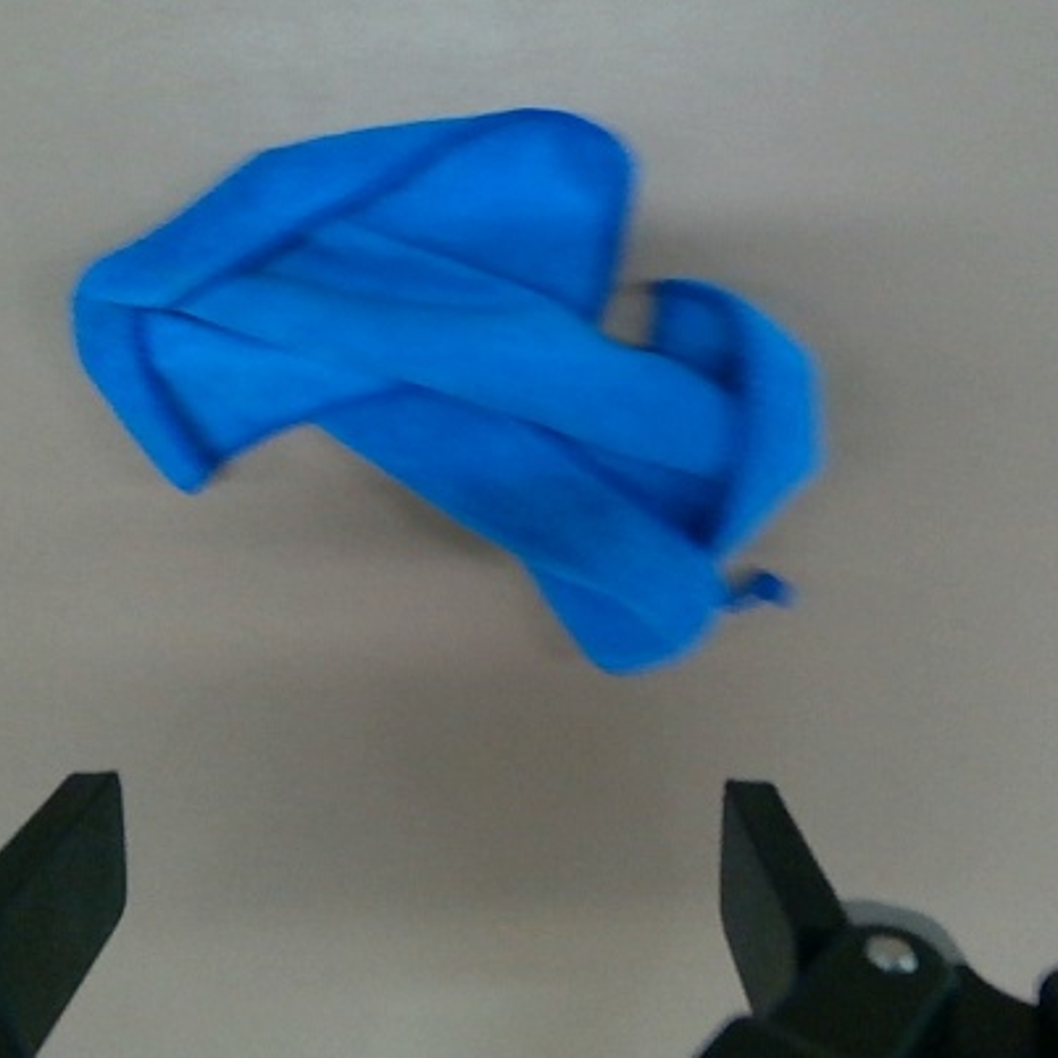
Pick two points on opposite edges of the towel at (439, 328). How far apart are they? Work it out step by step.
Physical size ~ 24.1 cm
Endpoints: (176, 216), (801, 483)
Apparent size = sqrt((801 - 176)**2 + (483 - 216)**2) = 680 px
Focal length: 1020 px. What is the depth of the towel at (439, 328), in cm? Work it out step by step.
Depth = focal length * physical size / apparent size = 1020 * 24.1 / 680 = 36.1 cm
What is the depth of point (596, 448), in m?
0.370
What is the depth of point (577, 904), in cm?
44.8
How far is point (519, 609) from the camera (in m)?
0.407
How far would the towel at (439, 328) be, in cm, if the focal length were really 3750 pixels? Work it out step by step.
Depth = focal length * physical size / apparent size = 3750 * 24.1 / 680 = 132.9 cm
